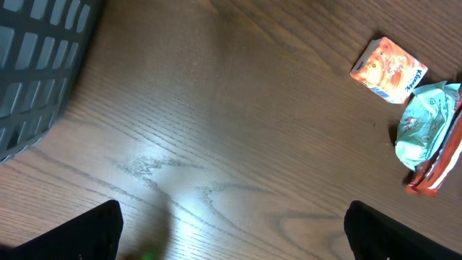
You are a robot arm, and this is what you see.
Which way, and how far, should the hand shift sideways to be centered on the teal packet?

Looks like 25.1 centimetres to the right.

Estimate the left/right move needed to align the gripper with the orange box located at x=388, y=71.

Probably 19.0 centimetres to the right.

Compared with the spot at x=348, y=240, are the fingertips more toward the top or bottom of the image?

The fingertips are nearer the top of the image than the spot at x=348, y=240.

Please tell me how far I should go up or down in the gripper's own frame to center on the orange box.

That's 1.2 centimetres up, gripper frame.

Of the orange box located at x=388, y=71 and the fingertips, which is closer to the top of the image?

The orange box located at x=388, y=71 is closer to the top edge than the fingertips.

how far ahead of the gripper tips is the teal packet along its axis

Approximately 20.6 centimetres.

